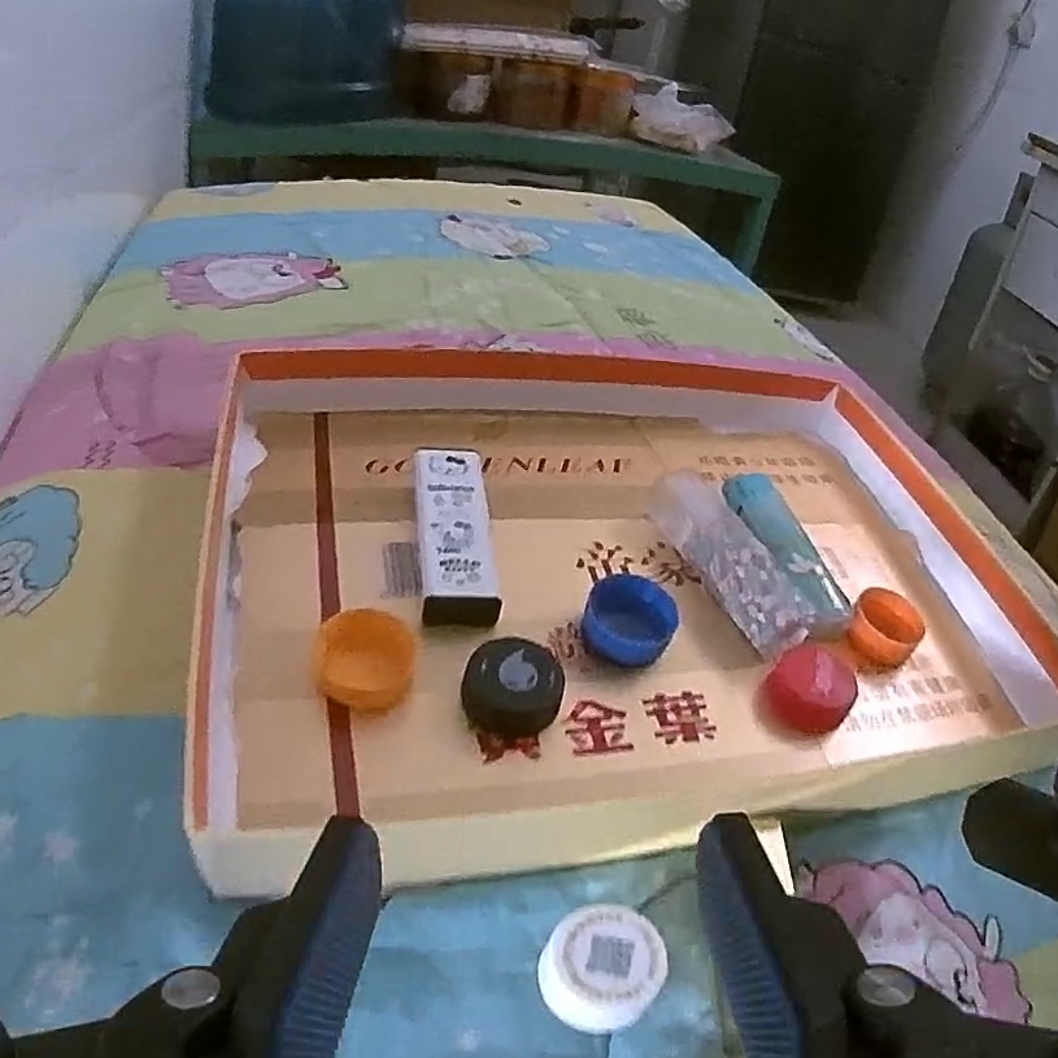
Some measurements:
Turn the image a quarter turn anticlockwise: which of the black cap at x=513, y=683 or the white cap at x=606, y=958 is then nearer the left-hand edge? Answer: the black cap
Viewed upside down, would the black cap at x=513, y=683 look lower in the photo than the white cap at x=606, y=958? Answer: yes
